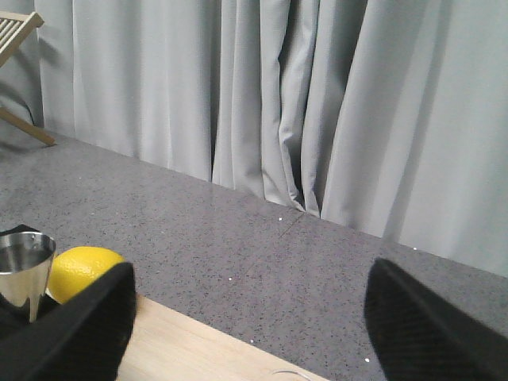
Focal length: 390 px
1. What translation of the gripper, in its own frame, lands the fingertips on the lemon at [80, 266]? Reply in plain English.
Shift 16.9 cm left, 13.9 cm down and 23.2 cm forward.
